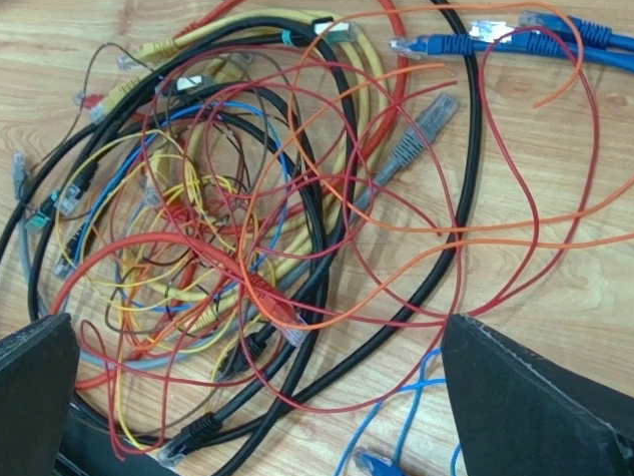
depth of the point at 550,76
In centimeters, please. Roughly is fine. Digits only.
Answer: 34
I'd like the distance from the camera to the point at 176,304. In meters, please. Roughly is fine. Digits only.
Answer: 0.40
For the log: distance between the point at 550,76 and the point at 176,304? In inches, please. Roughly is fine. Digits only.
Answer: 10
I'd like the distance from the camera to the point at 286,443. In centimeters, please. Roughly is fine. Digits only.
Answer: 34
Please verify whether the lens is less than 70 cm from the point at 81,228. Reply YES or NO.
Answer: YES
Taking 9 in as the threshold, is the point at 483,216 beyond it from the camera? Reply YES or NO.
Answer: YES
